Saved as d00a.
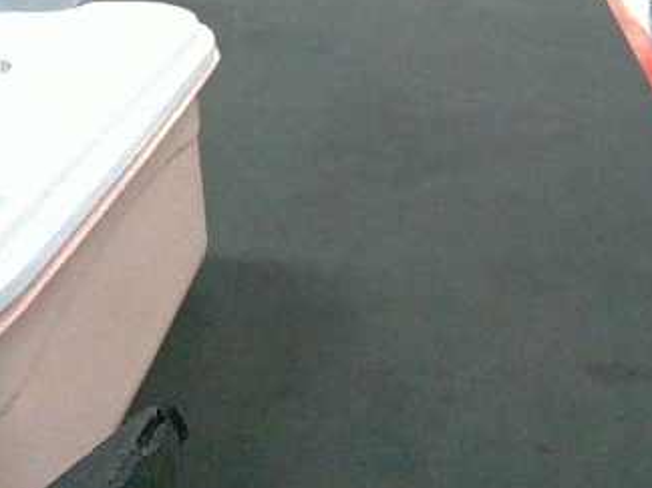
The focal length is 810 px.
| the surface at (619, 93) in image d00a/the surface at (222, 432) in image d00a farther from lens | The surface at (619, 93) in image d00a |
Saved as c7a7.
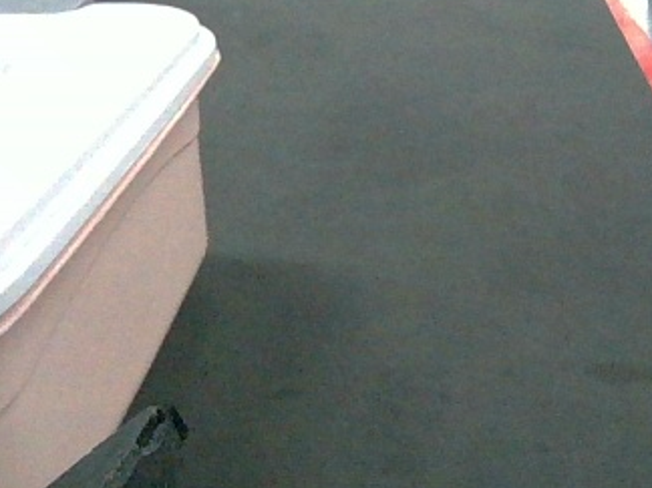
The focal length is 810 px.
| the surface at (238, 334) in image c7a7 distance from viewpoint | 0.48 metres |
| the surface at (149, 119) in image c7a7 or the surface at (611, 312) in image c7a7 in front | The surface at (149, 119) in image c7a7 |
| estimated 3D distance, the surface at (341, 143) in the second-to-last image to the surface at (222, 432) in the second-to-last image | 0.36 metres |
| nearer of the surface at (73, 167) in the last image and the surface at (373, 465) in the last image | The surface at (73, 167) in the last image |
